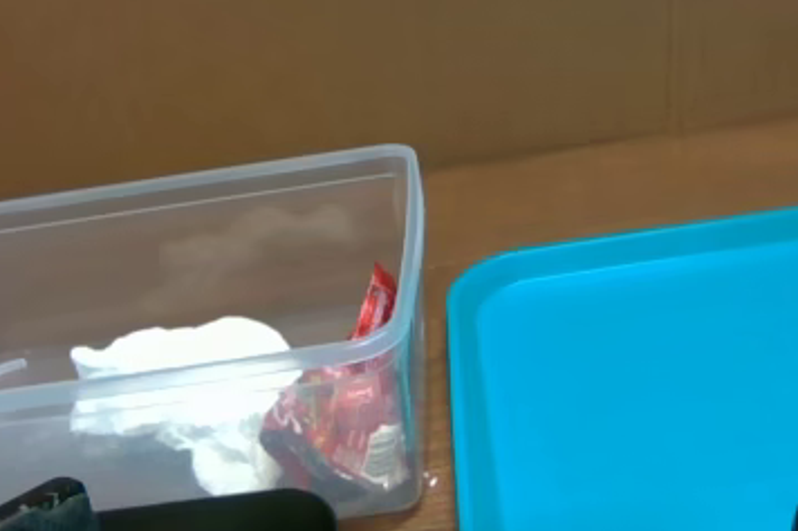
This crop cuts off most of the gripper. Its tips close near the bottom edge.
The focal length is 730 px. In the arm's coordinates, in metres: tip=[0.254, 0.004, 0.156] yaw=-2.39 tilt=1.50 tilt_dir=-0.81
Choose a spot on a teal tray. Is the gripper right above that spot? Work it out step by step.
Teal tray: pixel (718, 368)
Spot straight below the gripper: below the picture
Gap right in the picture ≈ 0.110 m
Gap up in the picture ≈ 0.213 m
Picture right, in the arm's axes = (cos(yaw), sin(yaw)) = (cos(-2.39), sin(-2.39)) = (-0.731, -0.683)
Picture up, in the arm's axes = (-sin(yaw), cos(yaw)) = (0.683, -0.731)
Move = gap right · picture right + gap up · picture up = 0.110 · (-0.731, -0.683) + 0.213 · (0.683, -0.731) = (0.065, -0.231) m
Target = tip + move = (0.254, 0.004) + (0.065, -0.231) = (0.319, -0.227) m
Distance to move = √(0.065² + (-0.231)²) = 0.240 m
Lined up (within 0.02 m)? 0.240 ≥ 0.02, so no
